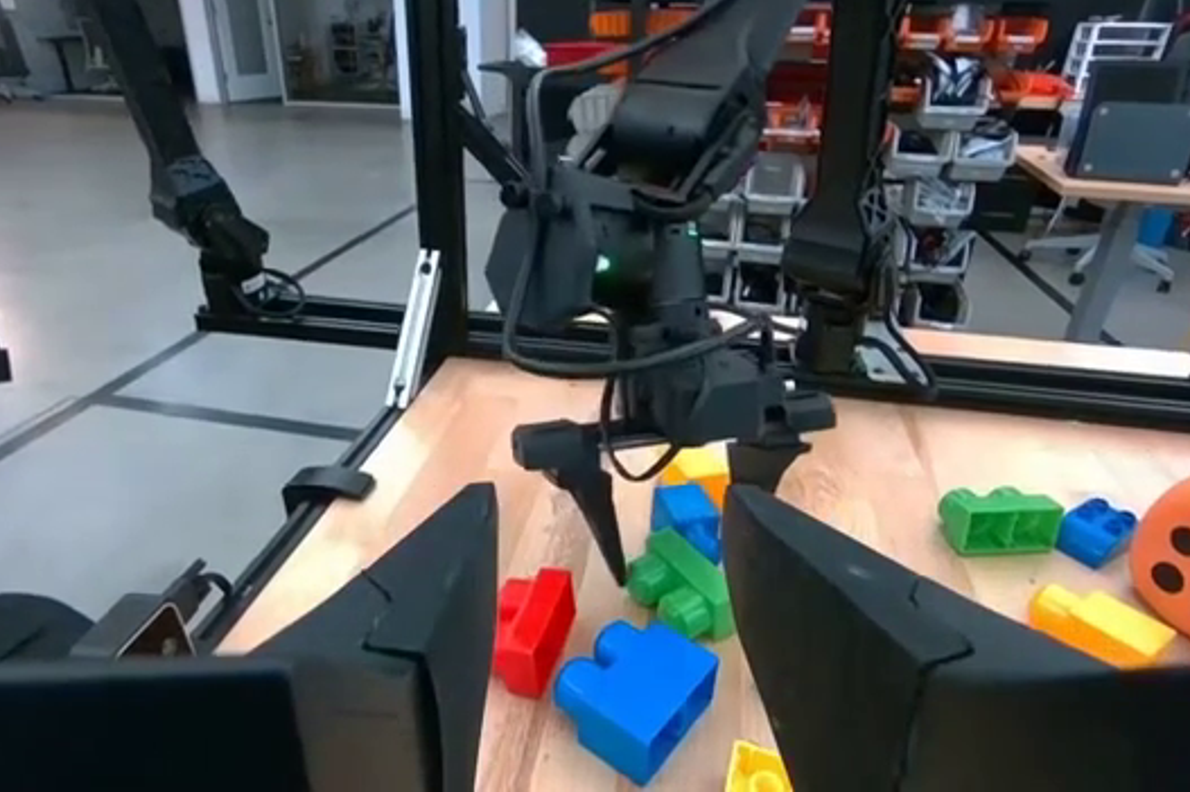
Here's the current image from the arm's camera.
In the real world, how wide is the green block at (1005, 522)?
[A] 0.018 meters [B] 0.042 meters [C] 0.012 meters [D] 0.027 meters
B
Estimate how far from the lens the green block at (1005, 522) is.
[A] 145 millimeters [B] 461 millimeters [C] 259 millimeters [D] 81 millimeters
B
